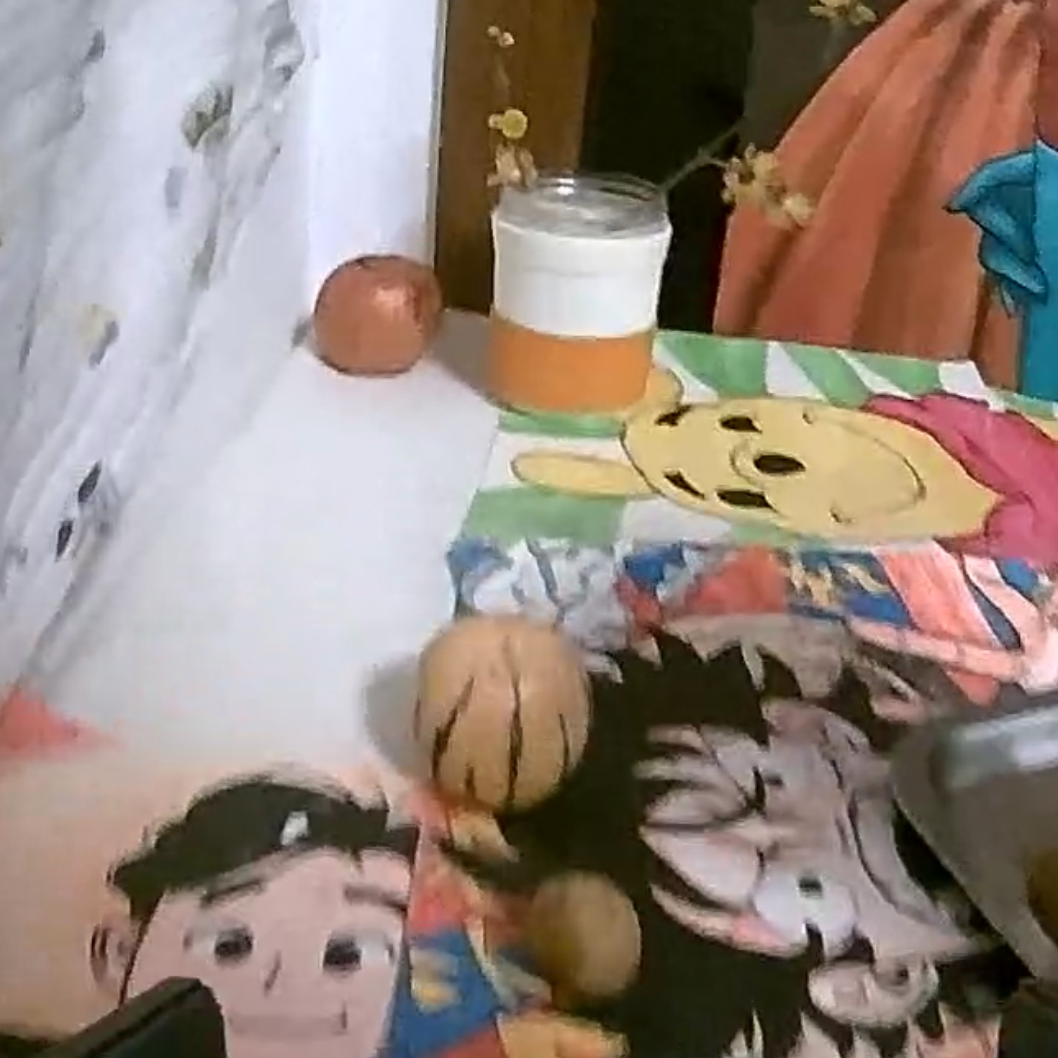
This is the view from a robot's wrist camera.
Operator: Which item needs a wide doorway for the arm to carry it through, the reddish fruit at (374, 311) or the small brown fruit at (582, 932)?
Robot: the reddish fruit
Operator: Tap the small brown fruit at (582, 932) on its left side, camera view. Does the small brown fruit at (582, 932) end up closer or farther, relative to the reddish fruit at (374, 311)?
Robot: farther
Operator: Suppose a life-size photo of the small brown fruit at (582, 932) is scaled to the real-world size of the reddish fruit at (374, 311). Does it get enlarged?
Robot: yes
